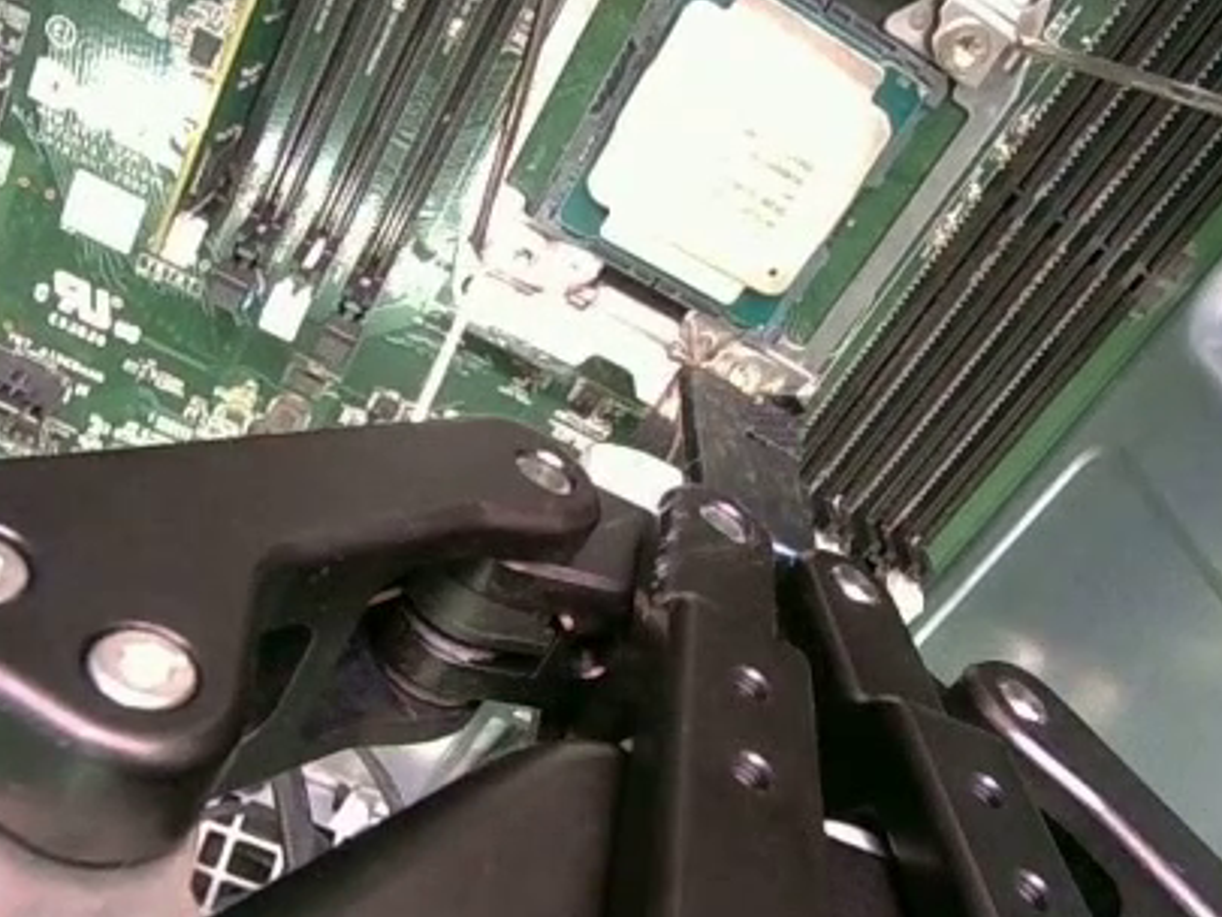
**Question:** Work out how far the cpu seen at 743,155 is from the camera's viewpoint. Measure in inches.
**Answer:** 8.1in

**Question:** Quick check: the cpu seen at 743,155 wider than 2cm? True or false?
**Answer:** true

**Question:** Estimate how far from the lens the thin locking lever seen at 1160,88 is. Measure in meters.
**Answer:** 0.160m

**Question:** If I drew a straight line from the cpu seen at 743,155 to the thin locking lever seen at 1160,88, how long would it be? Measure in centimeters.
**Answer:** 6.9cm

